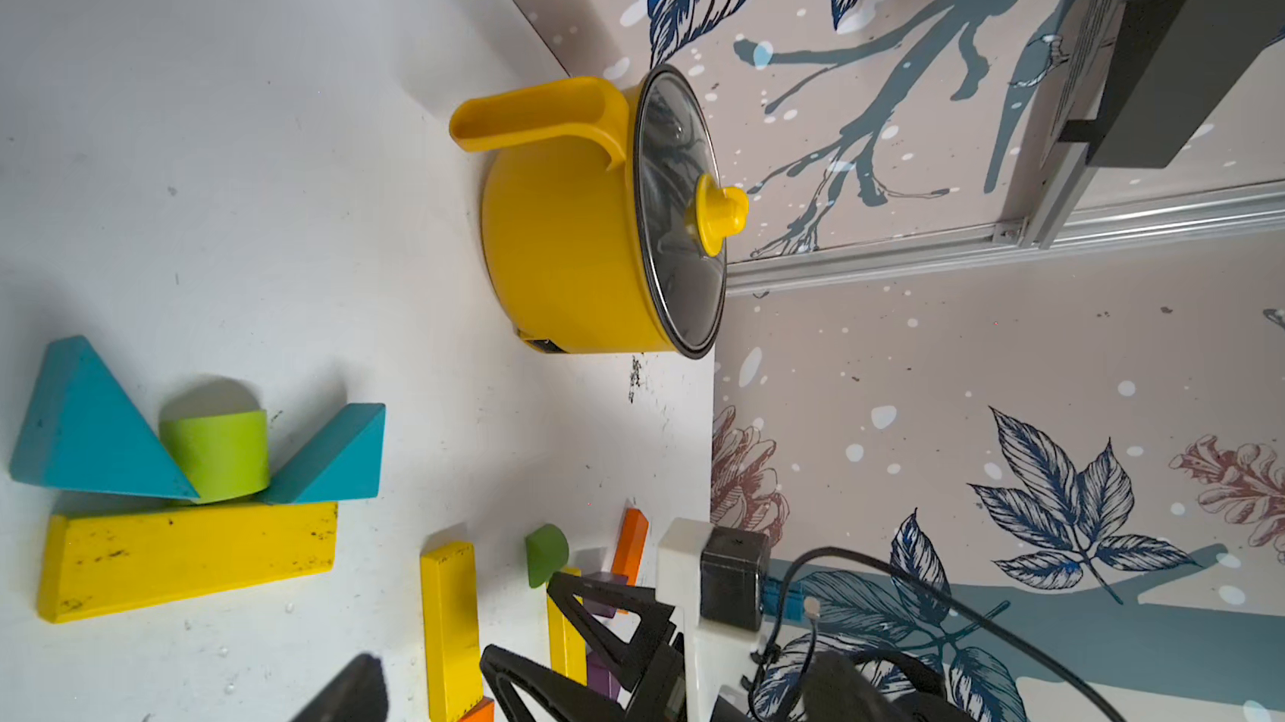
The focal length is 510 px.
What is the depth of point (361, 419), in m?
0.235
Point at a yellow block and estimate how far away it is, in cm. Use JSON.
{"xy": [120, 563], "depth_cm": 16.5}
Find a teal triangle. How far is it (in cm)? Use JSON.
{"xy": [89, 446], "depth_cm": 14.9}
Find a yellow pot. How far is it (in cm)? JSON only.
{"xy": [609, 216], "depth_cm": 28.0}
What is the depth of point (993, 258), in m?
0.700
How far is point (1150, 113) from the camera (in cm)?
27.4
